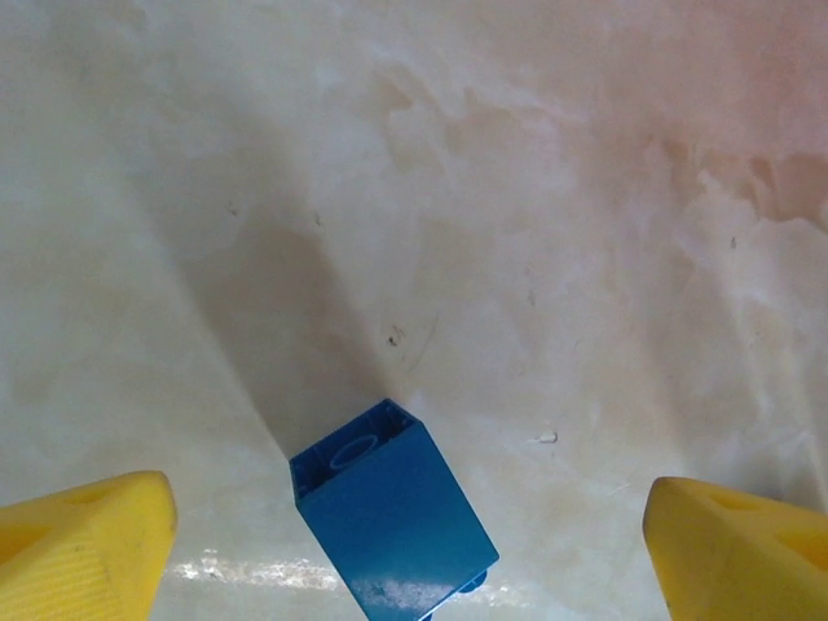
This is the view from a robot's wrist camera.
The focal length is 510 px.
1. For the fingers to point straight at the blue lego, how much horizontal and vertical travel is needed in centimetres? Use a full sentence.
To aim the arm at the blue lego, jog it 0.5 cm left and 1.3 cm down.
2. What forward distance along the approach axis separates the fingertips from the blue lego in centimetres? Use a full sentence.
The blue lego lies ahead of the gripper tips, along the gripper axis, by 0.9 cm.
